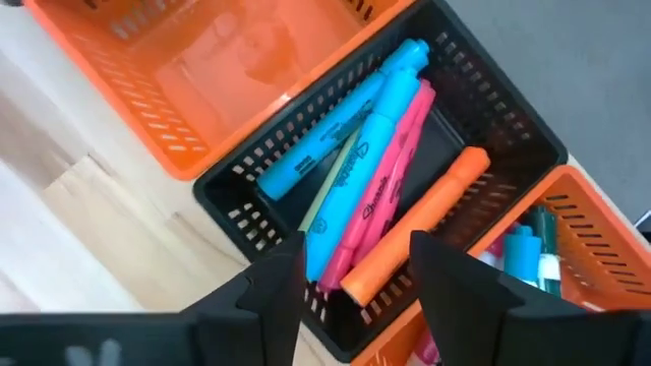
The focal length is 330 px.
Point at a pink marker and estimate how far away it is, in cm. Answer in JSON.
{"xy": [338, 267], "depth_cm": 17.4}
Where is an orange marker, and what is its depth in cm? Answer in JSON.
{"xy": [371, 272], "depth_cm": 17.2}
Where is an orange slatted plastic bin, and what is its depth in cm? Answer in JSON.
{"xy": [604, 253], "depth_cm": 18.2}
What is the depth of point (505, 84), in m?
0.166
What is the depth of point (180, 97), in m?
0.201
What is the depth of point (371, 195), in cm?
17.9
